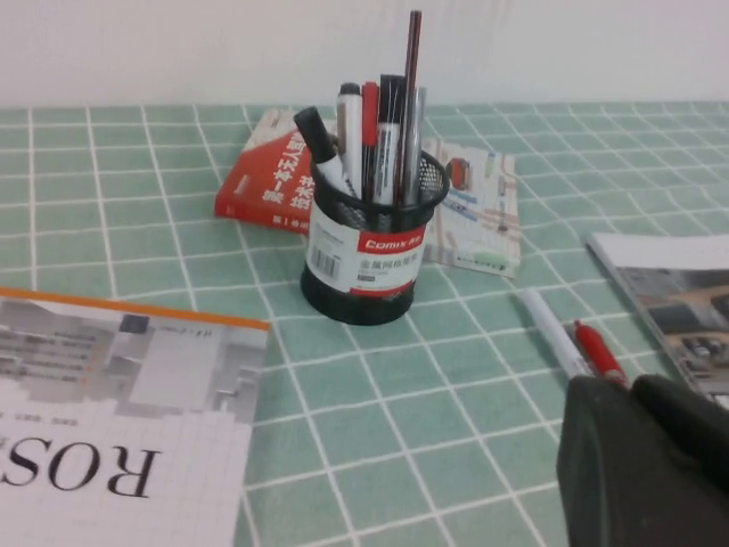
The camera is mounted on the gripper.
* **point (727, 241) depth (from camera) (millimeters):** 643
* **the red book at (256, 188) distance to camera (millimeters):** 581
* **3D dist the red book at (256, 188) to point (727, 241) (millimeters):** 433
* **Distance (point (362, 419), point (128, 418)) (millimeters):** 135
